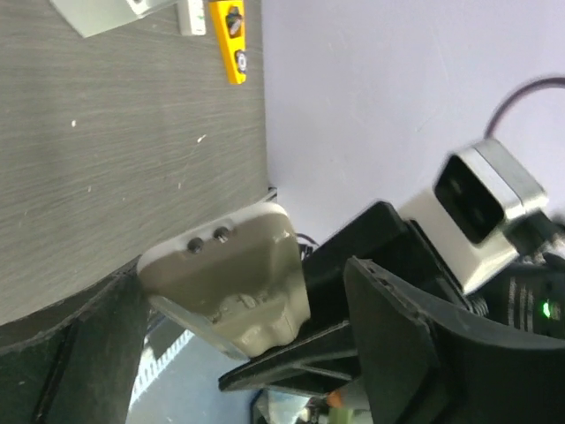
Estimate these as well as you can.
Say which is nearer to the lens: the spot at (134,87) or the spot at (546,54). the spot at (134,87)
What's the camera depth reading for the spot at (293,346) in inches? 7.3 inches
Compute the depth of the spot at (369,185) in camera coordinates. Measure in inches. 32.8 inches
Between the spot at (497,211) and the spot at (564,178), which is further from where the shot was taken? the spot at (564,178)
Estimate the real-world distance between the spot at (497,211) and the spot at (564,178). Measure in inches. 27.1 inches
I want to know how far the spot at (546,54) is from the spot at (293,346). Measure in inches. 29.5 inches
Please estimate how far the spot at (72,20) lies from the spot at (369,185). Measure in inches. 25.3 inches
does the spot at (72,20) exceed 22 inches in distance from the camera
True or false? false
